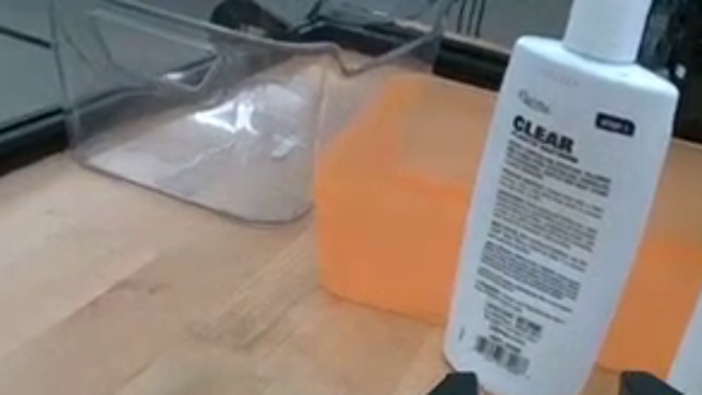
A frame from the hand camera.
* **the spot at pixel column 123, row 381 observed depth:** 319 mm
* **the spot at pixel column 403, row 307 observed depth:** 378 mm
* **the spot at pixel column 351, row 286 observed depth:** 382 mm
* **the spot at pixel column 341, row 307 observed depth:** 380 mm
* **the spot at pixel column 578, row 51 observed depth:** 271 mm
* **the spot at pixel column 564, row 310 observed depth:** 297 mm
